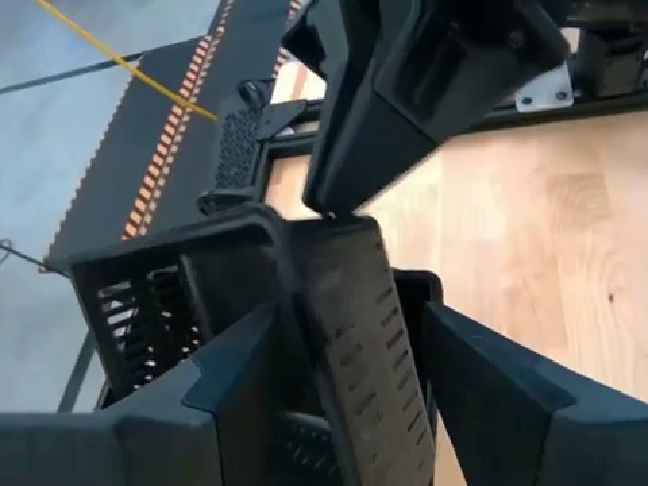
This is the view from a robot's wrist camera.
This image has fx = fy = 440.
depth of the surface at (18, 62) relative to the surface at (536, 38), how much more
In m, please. 2.70
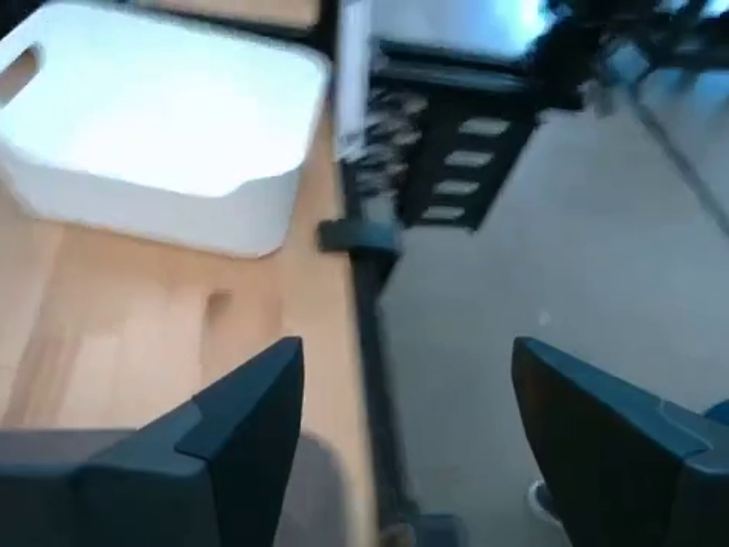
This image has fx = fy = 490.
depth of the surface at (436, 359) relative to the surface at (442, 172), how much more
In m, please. 0.57
